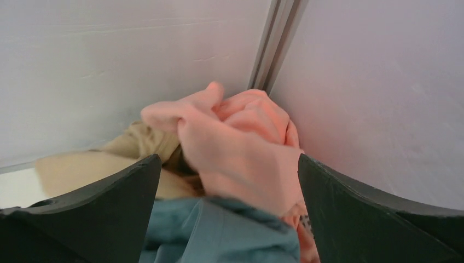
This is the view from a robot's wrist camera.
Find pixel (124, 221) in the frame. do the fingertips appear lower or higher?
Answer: higher
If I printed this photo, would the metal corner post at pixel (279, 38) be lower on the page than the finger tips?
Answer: no
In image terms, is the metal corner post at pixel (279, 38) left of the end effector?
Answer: no
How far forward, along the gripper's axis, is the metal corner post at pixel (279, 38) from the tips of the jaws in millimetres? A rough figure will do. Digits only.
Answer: 209
